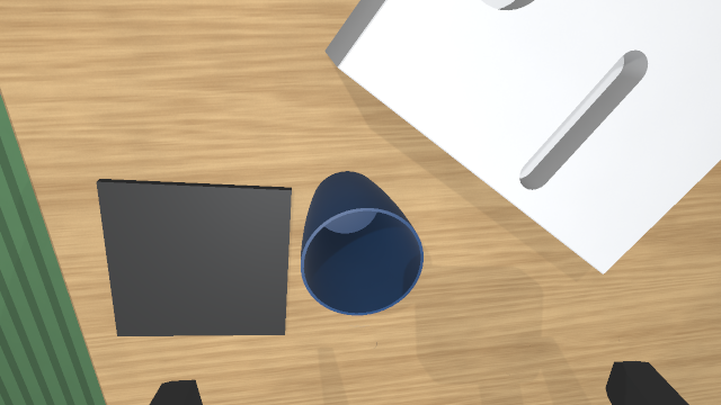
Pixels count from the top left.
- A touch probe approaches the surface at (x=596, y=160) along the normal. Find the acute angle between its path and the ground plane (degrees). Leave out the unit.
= 90
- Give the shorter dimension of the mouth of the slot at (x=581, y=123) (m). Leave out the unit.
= 0.014
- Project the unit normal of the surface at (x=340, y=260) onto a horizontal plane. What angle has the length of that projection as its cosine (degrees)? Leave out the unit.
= 8
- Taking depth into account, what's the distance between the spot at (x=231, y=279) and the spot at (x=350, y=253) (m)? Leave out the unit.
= 0.072
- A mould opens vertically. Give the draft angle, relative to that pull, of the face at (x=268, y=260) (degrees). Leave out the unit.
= 90
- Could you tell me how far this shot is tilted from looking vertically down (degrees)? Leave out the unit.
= 25
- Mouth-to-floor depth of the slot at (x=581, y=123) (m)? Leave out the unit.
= 0.013
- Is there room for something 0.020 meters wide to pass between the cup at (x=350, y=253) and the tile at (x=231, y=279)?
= no
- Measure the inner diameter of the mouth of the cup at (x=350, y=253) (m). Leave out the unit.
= 0.050
